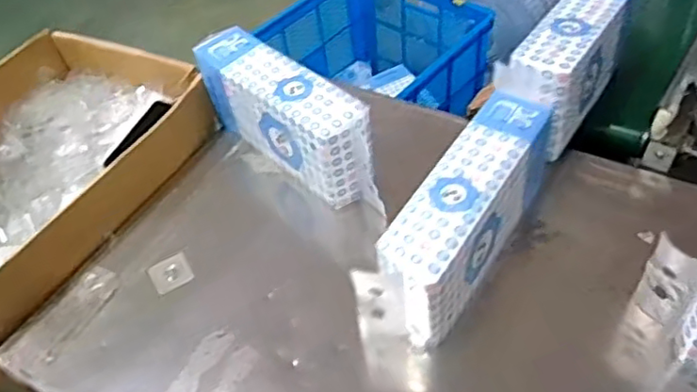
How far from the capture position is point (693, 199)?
3.184ft

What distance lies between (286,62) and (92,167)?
0.43m

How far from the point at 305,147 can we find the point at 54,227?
398 millimetres

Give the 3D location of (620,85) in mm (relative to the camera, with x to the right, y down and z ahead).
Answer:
(757, -309, 1729)

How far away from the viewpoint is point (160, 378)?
2.760 feet

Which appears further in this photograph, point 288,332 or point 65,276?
point 65,276

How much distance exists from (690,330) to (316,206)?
0.62 metres

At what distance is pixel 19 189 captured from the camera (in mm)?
1169

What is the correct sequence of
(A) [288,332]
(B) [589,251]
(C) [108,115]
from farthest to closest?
(C) [108,115] > (B) [589,251] > (A) [288,332]

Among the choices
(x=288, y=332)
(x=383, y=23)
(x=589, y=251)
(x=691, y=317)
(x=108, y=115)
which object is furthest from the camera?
(x=383, y=23)

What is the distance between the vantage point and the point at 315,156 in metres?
0.94

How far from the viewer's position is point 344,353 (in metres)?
0.86

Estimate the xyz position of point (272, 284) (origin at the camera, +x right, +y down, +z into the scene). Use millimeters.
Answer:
(-114, 133, 934)

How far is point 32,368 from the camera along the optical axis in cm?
85.3

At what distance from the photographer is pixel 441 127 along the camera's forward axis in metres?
1.09

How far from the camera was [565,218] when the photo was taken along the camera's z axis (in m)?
0.98

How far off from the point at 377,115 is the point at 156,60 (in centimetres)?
44.1

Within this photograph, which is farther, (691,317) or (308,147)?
(308,147)

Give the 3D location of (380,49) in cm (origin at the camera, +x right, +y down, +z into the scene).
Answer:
(13.4, -62.3, 263.6)

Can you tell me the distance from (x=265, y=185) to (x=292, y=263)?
0.22 metres

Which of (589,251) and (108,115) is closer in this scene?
(589,251)

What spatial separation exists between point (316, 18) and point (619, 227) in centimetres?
167.2

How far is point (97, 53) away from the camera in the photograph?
123.2 cm
